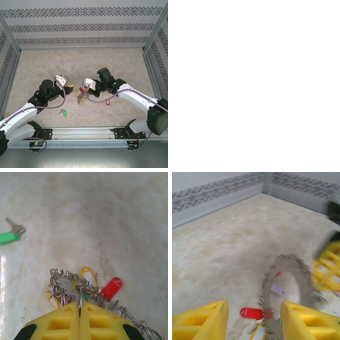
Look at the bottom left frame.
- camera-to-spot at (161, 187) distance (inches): 15
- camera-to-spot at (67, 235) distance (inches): 11
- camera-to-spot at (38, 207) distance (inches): 12
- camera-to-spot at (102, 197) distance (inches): 13
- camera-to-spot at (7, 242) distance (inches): 10
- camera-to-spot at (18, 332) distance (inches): 8
